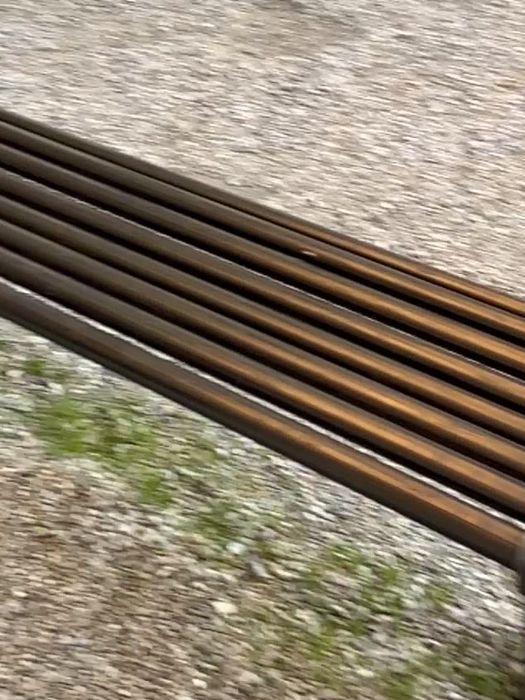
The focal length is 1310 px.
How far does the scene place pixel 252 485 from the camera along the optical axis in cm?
241

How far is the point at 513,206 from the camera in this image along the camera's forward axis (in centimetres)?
329

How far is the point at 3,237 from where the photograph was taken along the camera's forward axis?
216cm

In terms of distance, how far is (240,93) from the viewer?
3.83 metres

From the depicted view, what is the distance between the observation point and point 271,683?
2.05 metres

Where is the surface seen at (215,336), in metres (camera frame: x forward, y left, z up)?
(1.92, 0.07, 0.02)

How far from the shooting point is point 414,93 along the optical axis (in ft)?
12.6

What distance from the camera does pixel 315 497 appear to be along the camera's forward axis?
94.1 inches

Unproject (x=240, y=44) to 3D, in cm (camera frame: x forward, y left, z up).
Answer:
(413, 7, 97)

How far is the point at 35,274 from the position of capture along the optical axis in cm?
204

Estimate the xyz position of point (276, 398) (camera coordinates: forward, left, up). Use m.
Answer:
(1.82, -0.02, -0.06)

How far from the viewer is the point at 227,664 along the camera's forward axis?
2078 mm
